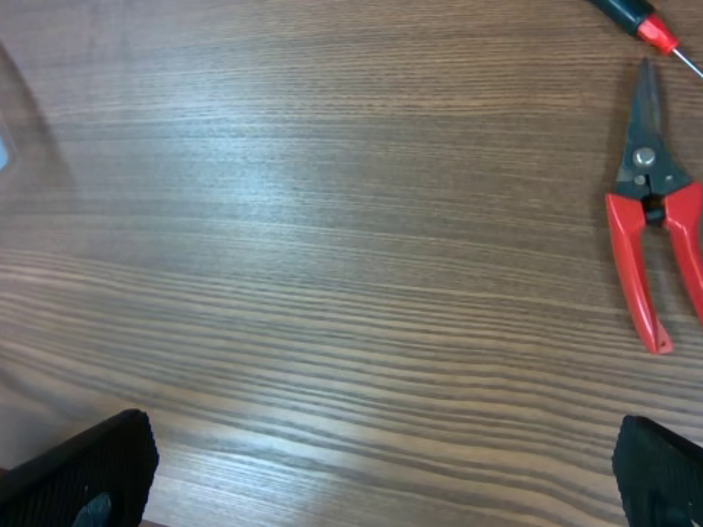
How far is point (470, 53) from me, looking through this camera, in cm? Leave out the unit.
31.2
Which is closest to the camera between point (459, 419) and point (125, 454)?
point (125, 454)
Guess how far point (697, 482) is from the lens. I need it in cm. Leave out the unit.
6.7
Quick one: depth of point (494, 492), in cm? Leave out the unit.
31.5
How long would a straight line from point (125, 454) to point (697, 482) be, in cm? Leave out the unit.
9.5
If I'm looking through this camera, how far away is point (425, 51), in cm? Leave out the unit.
32.3
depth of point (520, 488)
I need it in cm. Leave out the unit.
30.9
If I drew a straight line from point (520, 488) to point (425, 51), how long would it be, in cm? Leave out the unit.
30.2
